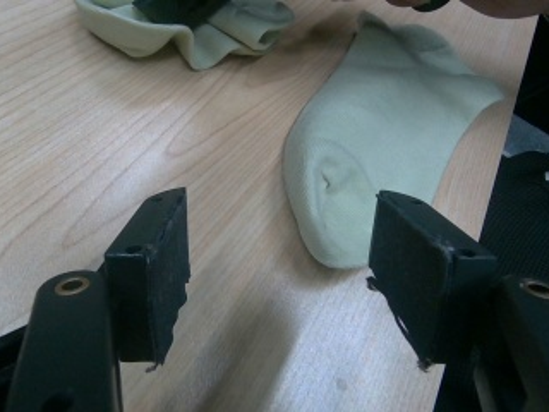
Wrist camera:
What distance separates the flat sock at (385, 136) from the camera?
(A) 124 mm
(B) 182 mm
Answer: (B) 182 mm
How far is the bunched sock at (227, 33) from me, looking through this camera?
(A) 176 mm
(B) 86 mm
Answer: (A) 176 mm
In this image, which is closer: the spot at pixel (225, 74) or the spot at pixel (311, 177)?
(A) the spot at pixel (225, 74)
(B) the spot at pixel (311, 177)
Answer: (B) the spot at pixel (311, 177)
What's the camera depth reading for the spot at pixel (88, 361)?
(A) 31 mm
(B) 79 mm
(C) 127 mm
(D) 49 mm
Answer: (D) 49 mm
